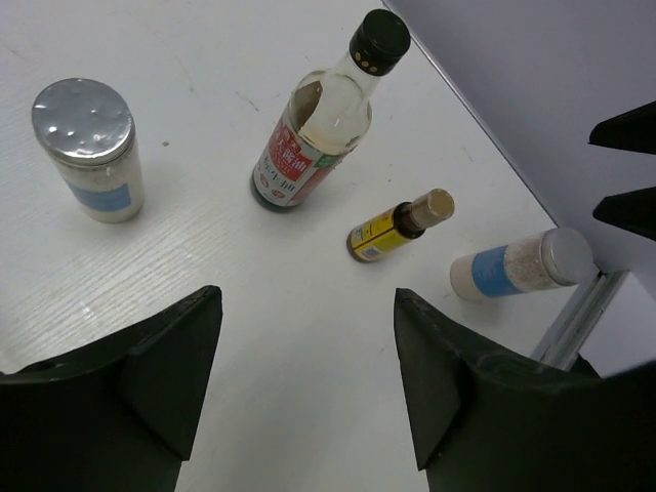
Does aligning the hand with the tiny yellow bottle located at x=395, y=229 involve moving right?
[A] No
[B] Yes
B
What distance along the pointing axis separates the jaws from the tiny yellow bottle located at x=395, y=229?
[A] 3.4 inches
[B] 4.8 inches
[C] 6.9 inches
C
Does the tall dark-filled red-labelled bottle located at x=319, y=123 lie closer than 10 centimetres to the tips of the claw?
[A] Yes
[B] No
B
